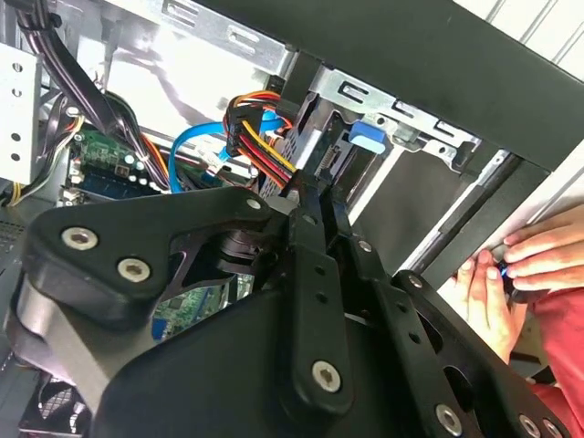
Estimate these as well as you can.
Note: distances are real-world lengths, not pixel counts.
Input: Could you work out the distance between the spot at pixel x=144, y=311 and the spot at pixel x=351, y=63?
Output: About 11.1 centimetres.
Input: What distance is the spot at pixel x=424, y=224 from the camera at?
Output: About 20.8 centimetres.
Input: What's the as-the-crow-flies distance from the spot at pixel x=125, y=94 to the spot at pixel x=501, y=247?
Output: About 44.1 centimetres.
